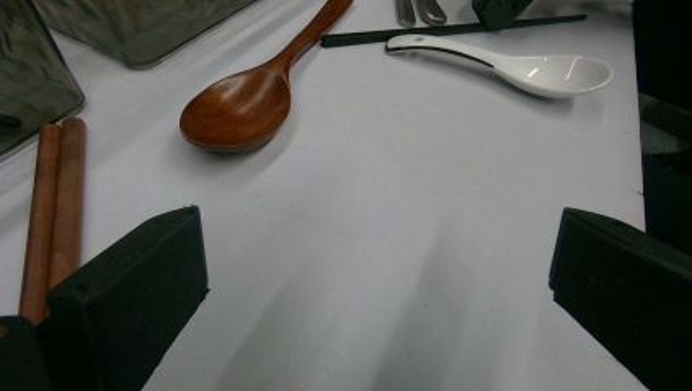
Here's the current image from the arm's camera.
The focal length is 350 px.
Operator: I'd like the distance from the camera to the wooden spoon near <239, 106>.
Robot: 16.2 cm
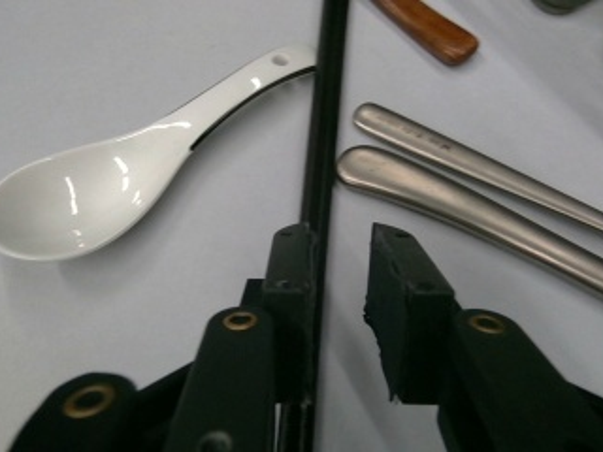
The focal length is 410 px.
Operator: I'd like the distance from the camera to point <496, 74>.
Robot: 16.3 cm
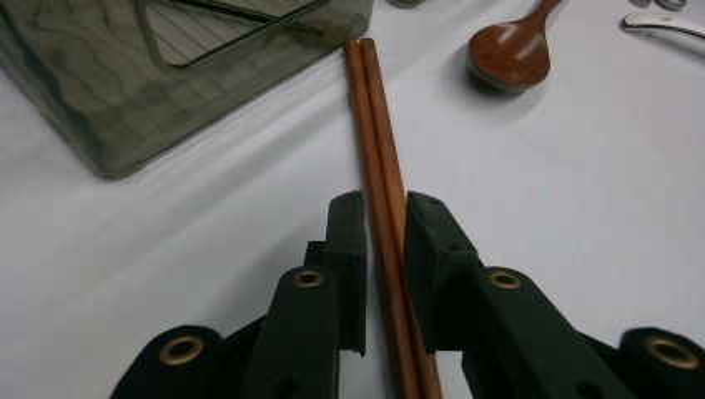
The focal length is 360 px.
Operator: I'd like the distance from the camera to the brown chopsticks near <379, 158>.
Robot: 14.6 cm
